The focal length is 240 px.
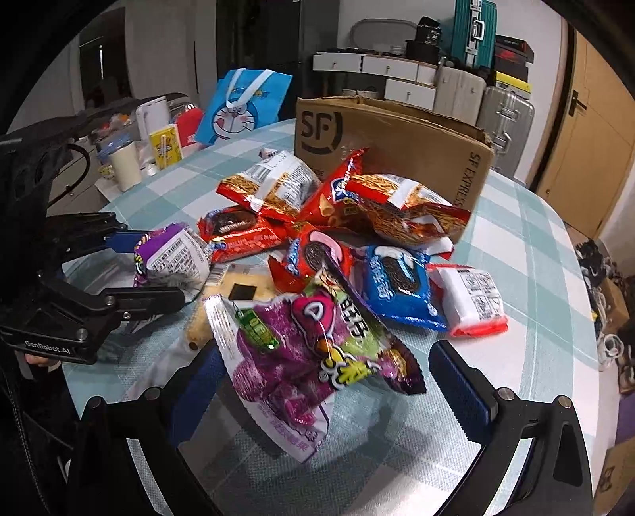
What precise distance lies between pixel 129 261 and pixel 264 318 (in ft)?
0.649

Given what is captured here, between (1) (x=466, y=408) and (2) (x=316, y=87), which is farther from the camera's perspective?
(2) (x=316, y=87)

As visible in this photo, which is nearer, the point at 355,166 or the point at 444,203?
the point at 444,203

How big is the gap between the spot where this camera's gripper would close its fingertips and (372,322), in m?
0.026

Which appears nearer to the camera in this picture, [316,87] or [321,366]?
[321,366]

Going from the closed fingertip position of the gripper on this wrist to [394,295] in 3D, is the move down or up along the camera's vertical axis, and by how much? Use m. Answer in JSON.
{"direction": "up", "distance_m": 0.025}

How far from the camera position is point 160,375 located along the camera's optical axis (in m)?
0.119

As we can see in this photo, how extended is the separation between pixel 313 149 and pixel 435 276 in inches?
7.26

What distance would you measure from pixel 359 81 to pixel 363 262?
2.245 m

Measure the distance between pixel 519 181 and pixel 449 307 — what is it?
7.752 feet

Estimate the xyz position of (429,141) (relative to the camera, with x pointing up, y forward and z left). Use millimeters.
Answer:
(107, 161, -80)

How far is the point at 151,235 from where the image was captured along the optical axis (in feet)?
0.439

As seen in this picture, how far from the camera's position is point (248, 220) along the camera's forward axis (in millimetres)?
188

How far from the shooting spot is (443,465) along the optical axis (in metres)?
0.094

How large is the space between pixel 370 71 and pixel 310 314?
193.6 centimetres

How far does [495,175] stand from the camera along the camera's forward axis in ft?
1.268

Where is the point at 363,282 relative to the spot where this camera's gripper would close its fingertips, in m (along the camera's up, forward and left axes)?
(0.032, 0.031, -0.022)

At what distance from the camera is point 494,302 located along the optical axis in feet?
0.469

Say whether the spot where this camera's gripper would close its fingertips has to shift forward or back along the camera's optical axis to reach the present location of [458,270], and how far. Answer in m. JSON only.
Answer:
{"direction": "forward", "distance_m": 0.029}

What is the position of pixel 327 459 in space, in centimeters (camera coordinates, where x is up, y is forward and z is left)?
(-9.5, 10.0, 0.1)

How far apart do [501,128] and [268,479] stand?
1.841 metres

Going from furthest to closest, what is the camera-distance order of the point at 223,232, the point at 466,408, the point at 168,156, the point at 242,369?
1. the point at 168,156
2. the point at 223,232
3. the point at 242,369
4. the point at 466,408

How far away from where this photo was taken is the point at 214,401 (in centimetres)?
11.6

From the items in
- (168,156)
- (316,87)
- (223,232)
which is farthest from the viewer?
(316,87)

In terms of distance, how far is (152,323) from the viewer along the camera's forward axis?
0.145m

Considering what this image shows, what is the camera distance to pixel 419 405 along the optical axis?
0.396ft

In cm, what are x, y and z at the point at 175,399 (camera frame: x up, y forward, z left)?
(-4.0, 6.0, 5.0)
